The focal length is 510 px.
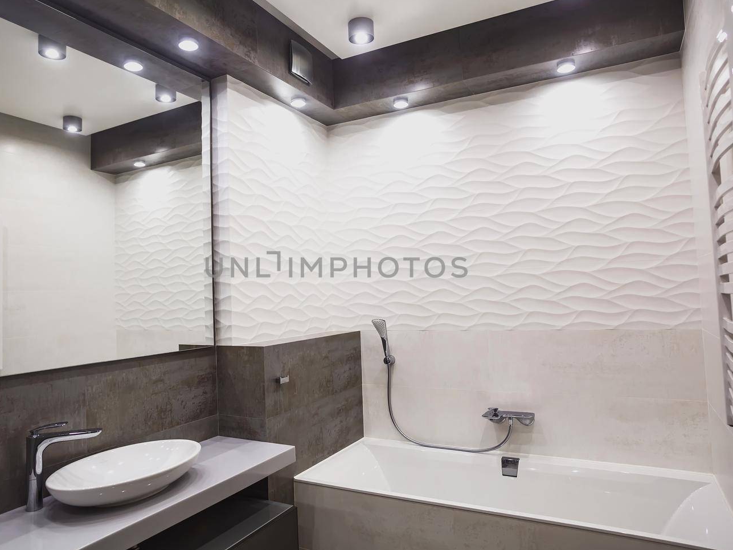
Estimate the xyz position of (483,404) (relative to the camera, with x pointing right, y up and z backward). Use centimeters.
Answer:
(65, -72, -294)

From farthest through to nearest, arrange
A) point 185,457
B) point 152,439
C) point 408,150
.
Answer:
point 408,150, point 152,439, point 185,457

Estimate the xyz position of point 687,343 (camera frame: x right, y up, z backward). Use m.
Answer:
(1.52, -0.32, -2.54)

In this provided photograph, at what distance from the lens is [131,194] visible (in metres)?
2.15

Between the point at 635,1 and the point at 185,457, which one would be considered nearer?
the point at 185,457

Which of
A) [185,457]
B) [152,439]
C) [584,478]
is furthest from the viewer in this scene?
[584,478]

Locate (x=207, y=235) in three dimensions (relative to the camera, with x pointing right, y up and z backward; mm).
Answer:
(-789, 198, -2486)

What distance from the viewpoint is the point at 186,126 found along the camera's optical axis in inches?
94.9

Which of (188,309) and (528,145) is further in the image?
(528,145)

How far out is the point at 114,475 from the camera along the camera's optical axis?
6.02 feet

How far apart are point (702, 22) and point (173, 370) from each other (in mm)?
2546

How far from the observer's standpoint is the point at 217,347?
2.51m

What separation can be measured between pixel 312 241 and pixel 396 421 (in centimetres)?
121

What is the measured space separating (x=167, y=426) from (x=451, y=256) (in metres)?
1.76

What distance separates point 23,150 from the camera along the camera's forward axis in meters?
1.74

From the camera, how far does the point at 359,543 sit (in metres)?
2.39

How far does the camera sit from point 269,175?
2775 mm

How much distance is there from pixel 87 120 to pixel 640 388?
2.80m

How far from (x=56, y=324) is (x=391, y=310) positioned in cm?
188

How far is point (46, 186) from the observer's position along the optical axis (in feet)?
5.95

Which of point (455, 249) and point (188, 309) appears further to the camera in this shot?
point (455, 249)

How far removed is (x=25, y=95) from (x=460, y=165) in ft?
7.10

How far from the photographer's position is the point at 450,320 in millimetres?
3022
